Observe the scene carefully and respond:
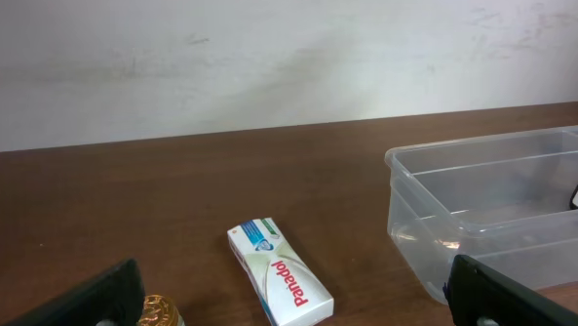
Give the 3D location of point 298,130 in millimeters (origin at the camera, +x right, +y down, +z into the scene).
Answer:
(19, -63, 614)

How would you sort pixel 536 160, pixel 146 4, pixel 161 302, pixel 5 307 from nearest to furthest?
pixel 161 302
pixel 5 307
pixel 536 160
pixel 146 4

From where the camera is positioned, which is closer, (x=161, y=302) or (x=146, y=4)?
(x=161, y=302)

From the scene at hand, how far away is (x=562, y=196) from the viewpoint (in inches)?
15.70

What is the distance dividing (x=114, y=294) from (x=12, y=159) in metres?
0.618

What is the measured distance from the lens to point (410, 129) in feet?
1.991

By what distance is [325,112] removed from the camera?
2.083 ft

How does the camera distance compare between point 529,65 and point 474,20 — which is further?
point 529,65

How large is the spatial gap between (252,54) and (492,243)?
0.467 meters

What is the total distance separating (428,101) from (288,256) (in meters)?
0.523

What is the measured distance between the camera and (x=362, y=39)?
1.900 ft

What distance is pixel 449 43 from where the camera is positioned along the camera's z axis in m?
0.612

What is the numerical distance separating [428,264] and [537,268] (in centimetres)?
8.7

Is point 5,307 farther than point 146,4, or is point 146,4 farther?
point 146,4

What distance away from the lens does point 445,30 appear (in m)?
0.599

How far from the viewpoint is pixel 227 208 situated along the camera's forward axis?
0.409 m

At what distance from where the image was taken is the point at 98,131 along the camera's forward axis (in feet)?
1.887

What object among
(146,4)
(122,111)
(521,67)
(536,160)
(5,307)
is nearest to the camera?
(5,307)

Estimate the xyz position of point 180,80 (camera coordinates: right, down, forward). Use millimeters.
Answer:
(-189, -144, 558)

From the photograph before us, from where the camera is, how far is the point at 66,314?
0.219 feet

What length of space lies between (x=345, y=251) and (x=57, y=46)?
53.2 centimetres

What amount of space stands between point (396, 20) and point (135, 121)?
1.673 feet

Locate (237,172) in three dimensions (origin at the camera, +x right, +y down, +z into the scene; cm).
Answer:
(-7.8, 1.4, 48.5)
